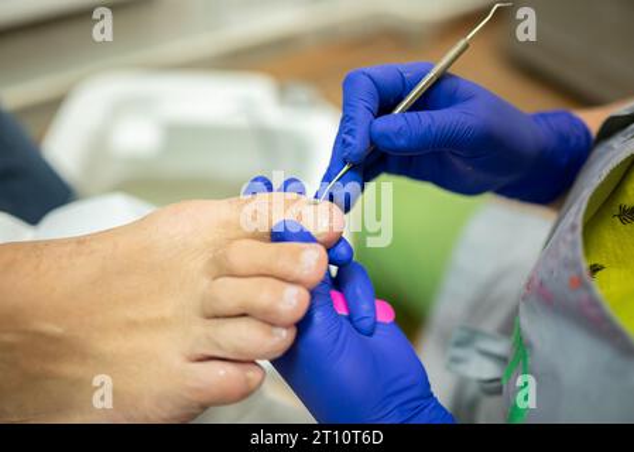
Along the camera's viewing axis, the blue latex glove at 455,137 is fifty-five centimetres out.
